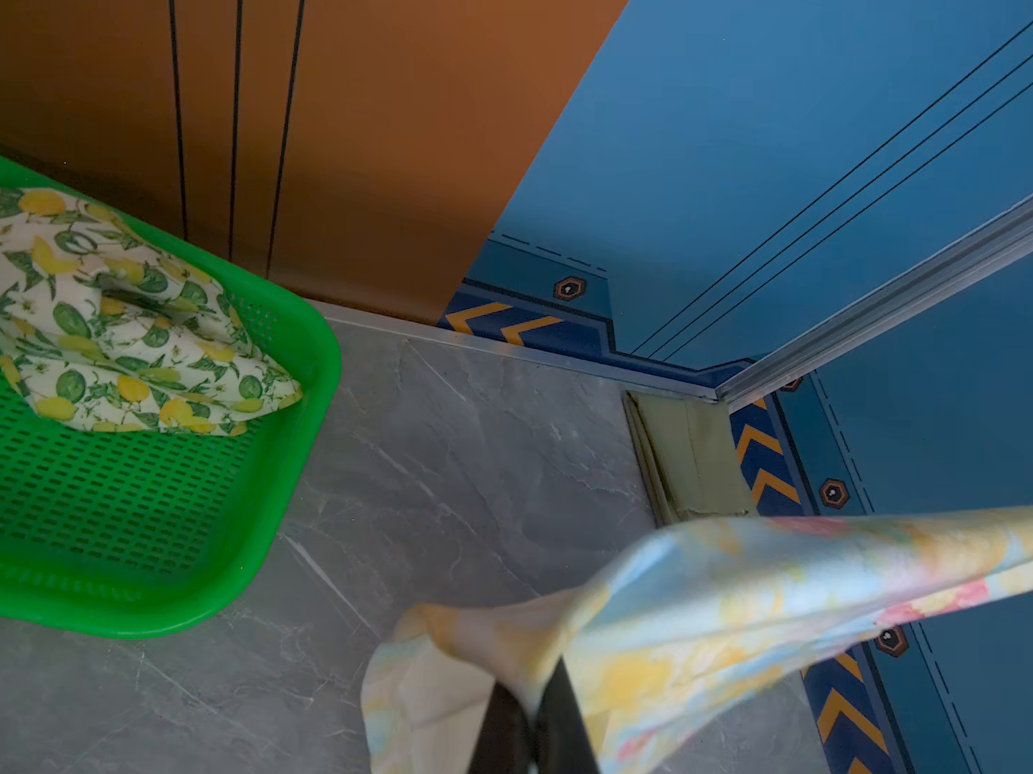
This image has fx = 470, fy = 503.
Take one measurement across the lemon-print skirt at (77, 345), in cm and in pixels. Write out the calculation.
Real size ≈ 15.7 cm
Edge pixels: (35, 411), (146, 240)
Size in pixels = sqrt((146 - 35)^2 + (411 - 240)^2) = 204 px
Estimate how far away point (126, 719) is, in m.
0.336
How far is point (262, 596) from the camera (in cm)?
40.3
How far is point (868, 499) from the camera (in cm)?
71.5
